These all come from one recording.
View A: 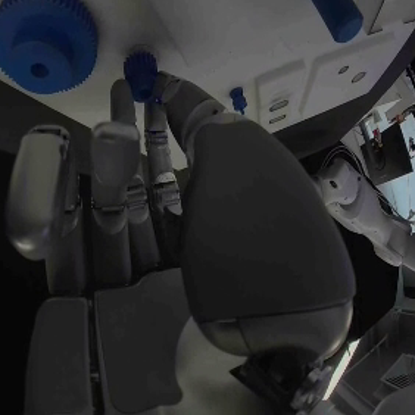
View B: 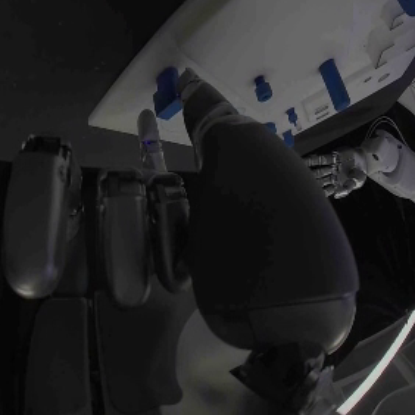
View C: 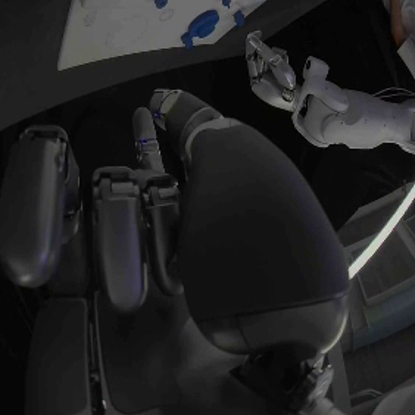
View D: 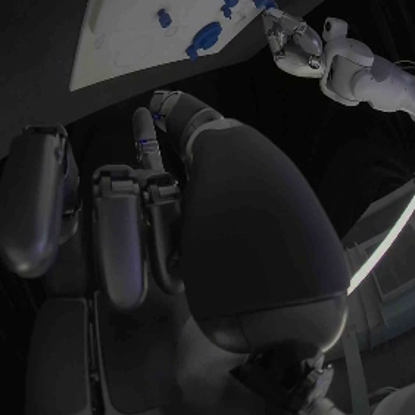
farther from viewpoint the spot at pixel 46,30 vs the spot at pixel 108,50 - the spot at pixel 108,50
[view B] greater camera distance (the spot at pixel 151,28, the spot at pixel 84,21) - the spot at pixel 151,28
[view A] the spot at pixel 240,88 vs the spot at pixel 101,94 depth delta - 46 mm
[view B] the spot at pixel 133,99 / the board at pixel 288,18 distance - 126 mm
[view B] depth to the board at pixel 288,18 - 89 mm
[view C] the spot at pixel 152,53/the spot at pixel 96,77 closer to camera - the spot at pixel 96,77
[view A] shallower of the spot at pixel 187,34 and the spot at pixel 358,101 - the spot at pixel 187,34
